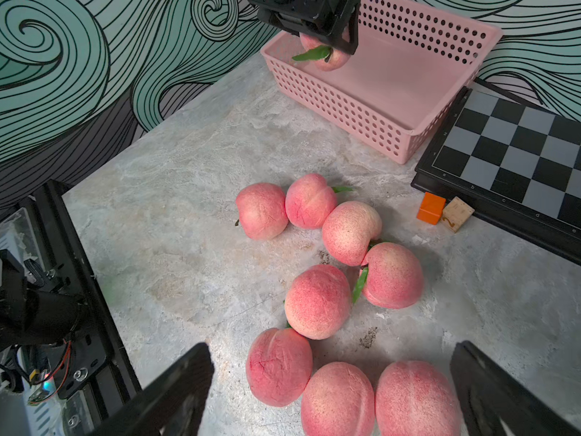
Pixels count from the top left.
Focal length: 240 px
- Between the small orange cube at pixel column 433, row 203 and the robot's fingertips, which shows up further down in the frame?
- In the frame, the robot's fingertips appear further down.
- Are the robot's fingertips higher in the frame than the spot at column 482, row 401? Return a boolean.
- True.
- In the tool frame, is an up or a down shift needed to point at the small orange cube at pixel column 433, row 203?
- Go down.
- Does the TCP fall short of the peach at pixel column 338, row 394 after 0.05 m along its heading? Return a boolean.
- True
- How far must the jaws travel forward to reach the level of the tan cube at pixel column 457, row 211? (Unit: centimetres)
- About 23.8 cm, forward only.
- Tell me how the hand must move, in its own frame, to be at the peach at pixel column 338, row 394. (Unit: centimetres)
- In gripper coordinates, the offset from the fingertips to the peach at pixel column 338, row 394 is 1.0 cm to the right, 15.8 cm down and 7.5 cm forward.
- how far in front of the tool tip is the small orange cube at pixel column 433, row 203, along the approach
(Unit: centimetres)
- Something like 25.0 cm.
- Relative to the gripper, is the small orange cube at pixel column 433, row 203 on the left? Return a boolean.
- False
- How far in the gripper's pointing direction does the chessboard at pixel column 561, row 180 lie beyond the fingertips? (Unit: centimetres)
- Approx. 24.5 cm.
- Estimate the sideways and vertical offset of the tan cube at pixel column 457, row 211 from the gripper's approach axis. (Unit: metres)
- The gripper should go 0.173 m to the right and 0.055 m down.
